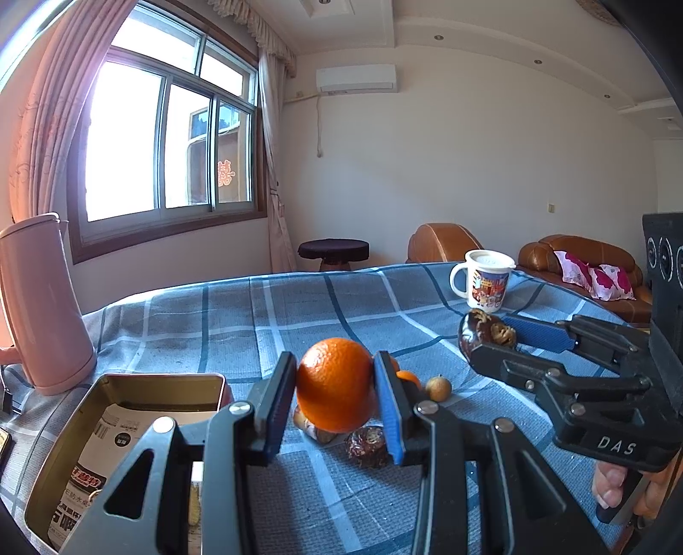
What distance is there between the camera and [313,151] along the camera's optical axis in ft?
7.622

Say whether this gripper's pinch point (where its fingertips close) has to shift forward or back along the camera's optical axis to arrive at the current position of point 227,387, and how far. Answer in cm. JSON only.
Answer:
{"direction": "forward", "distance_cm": 6.5}

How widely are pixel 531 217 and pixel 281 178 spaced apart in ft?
8.667

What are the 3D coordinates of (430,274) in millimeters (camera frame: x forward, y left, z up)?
(493, -191, 35)

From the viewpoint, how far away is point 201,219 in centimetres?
146.3

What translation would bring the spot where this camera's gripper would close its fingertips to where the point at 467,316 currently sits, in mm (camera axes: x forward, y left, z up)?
(16, -83, 19)

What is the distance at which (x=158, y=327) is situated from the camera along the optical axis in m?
0.327

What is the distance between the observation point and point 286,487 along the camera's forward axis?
146 millimetres

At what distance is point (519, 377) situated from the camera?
0.317ft

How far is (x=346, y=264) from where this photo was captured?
86.31 inches

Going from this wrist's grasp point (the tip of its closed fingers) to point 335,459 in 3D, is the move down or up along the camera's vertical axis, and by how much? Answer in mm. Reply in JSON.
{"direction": "down", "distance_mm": 95}

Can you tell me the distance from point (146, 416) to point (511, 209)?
2.908 m

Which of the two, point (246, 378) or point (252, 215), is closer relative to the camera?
point (246, 378)

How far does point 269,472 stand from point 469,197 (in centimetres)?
264.5

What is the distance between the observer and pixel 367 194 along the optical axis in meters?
2.371

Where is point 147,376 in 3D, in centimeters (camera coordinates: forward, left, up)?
(19.1, 17.5, -8.0)

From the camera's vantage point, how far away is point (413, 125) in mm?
2054

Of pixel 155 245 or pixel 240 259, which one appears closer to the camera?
pixel 155 245

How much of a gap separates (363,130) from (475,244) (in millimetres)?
1651

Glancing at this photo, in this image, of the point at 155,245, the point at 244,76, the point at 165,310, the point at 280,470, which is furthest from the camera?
the point at 244,76

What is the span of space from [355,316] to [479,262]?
0.775 feet

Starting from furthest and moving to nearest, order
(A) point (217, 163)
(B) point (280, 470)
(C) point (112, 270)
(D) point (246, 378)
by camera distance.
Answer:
(A) point (217, 163), (C) point (112, 270), (D) point (246, 378), (B) point (280, 470)

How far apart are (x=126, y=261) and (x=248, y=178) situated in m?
1.457

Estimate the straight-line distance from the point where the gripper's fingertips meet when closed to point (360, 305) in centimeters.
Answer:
30.2

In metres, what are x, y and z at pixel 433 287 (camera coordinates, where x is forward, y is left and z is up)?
(0.477, -0.191, 0.009)

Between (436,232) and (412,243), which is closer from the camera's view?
(436,232)

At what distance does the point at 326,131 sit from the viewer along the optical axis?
7.316 feet
